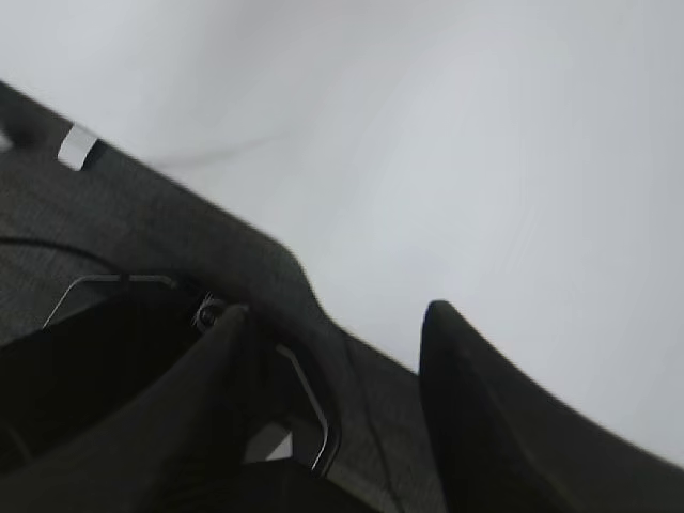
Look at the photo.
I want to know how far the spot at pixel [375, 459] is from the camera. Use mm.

1036mm

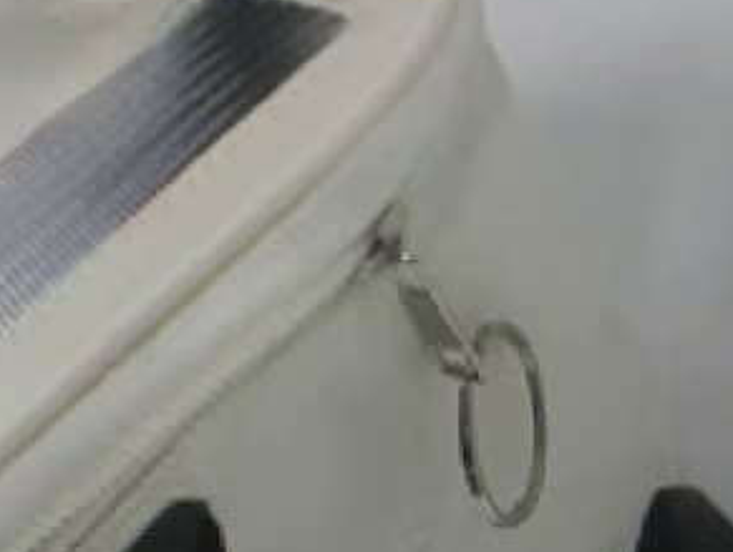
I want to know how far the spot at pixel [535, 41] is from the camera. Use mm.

331mm

